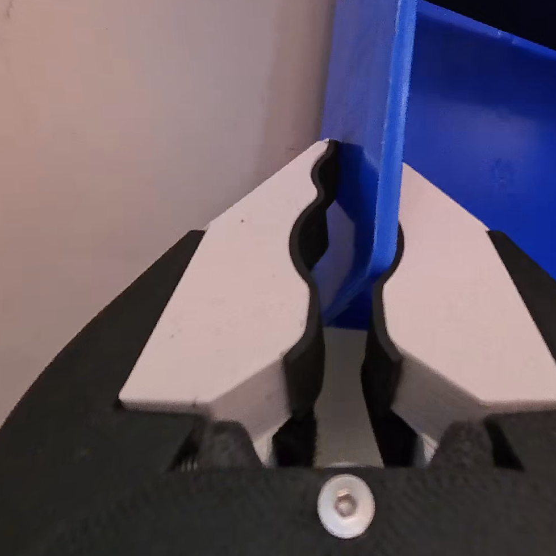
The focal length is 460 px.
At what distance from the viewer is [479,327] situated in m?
0.072

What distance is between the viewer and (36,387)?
0.250 feet

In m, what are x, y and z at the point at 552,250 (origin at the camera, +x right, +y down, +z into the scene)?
(0.130, -0.013, 0.200)

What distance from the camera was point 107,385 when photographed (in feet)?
0.244

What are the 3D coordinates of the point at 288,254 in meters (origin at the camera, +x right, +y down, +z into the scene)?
(0.003, -0.005, 0.090)

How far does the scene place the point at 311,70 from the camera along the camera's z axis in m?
0.227

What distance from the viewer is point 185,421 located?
0.226 ft

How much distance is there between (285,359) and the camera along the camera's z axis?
2.87 inches

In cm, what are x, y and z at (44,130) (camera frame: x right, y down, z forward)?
(-9.2, -6.1, 19.2)

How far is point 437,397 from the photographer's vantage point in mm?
68

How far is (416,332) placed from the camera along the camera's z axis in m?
0.073

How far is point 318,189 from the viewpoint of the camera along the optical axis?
0.346ft
